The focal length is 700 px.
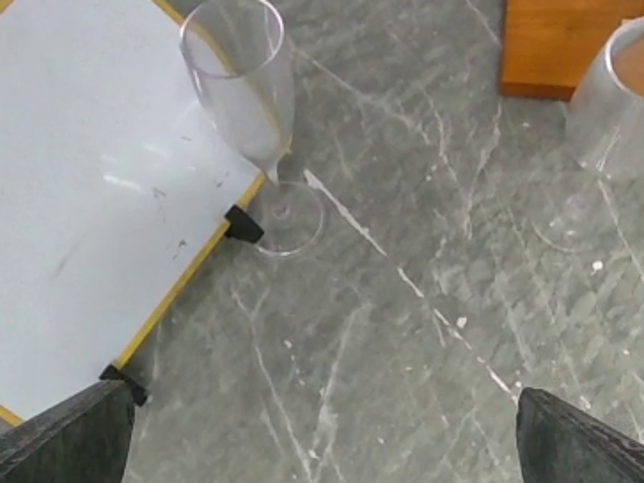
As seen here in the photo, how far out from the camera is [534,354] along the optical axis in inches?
19.41

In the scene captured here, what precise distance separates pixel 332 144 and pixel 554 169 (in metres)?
0.178

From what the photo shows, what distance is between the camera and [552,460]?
121 mm

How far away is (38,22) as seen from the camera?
48.4 centimetres

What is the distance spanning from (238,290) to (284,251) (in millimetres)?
47

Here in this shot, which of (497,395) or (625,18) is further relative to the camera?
(625,18)

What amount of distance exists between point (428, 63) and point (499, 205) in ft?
0.473

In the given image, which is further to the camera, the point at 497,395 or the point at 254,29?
the point at 497,395

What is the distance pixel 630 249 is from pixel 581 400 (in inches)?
4.91

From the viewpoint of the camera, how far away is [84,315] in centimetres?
47.8

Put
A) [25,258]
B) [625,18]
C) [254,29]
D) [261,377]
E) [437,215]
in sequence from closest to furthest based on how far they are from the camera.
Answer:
[254,29], [25,258], [261,377], [437,215], [625,18]

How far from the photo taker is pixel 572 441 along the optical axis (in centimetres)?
11.2

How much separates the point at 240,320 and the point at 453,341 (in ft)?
0.520

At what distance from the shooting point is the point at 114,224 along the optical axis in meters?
0.493

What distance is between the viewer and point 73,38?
0.493 meters

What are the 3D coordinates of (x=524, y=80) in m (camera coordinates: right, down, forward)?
(0.162, -0.127, 0.569)

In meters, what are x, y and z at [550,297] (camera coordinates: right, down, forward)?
(0.169, 0.042, 0.510)

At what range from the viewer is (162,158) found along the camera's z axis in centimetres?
51.2

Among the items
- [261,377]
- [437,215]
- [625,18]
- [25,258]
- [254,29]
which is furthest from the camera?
[625,18]

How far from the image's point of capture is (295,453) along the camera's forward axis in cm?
47.6

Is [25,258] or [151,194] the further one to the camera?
[151,194]

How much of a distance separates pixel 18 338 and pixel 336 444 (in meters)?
0.227

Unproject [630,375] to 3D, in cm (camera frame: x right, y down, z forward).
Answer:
(21.9, 9.5, 48.1)
